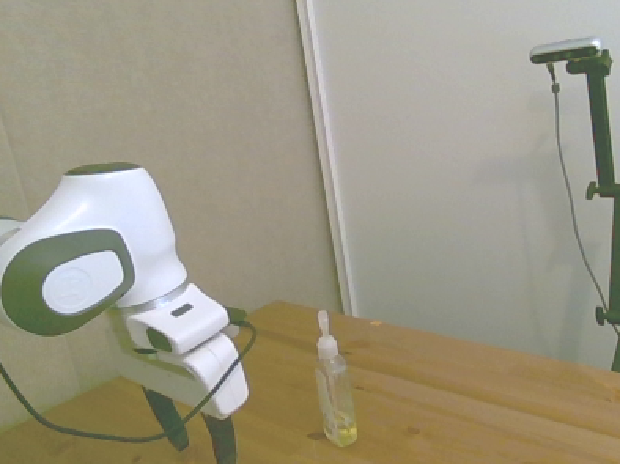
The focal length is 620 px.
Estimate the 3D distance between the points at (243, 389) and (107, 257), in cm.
18.4
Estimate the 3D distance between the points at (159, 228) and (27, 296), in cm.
13.3
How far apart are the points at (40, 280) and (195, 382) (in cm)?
18.2
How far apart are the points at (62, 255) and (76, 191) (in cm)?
7.1
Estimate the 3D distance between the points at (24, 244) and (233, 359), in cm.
21.3
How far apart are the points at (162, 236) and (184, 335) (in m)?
0.099
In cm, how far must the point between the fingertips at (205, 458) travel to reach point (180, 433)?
4.5
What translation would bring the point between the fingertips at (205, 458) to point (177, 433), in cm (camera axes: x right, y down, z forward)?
-3.7, -2.4, 1.5
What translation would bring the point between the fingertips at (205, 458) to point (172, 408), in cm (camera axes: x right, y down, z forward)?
-4.0, -5.5, 0.8
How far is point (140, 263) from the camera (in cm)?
58.4
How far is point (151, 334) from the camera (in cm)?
59.3
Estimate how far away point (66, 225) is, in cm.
53.4
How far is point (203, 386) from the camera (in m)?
0.603
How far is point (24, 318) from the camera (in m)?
0.507
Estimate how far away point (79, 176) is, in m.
0.562
